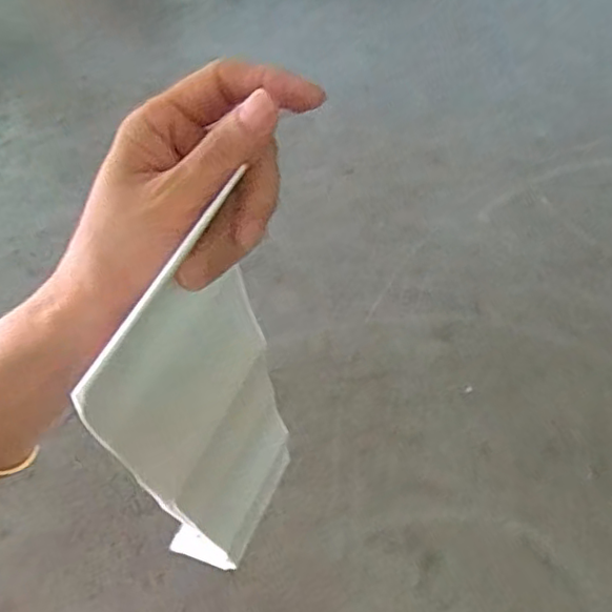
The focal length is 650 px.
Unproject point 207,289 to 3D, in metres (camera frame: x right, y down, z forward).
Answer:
(-0.045, -0.007, 0.297)

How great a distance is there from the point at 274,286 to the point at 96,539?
2.595 ft

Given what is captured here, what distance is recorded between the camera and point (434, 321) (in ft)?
5.61

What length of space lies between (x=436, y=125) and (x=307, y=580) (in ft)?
4.99

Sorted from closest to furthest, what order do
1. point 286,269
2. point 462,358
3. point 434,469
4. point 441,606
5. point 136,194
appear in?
point 136,194 → point 441,606 → point 434,469 → point 462,358 → point 286,269

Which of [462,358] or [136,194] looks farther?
[462,358]

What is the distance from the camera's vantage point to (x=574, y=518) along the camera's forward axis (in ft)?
4.62

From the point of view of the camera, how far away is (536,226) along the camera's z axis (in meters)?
1.94

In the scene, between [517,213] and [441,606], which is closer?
[441,606]

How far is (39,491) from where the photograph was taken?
1502mm

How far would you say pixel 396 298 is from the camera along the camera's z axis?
1.75m

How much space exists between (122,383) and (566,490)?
4.627 feet

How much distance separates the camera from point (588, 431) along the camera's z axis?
4.973 feet

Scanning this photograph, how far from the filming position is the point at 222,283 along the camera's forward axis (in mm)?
309

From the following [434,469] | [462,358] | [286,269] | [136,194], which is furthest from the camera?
[286,269]

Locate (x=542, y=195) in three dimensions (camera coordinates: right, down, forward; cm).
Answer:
(72.9, -34.3, 199.3)

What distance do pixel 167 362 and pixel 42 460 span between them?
1435 millimetres

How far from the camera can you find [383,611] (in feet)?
4.26

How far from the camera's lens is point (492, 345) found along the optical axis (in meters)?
1.67

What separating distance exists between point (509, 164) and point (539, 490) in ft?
3.54

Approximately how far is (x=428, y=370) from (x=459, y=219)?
58.3cm

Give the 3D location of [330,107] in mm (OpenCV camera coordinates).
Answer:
(86, -693, 2256)
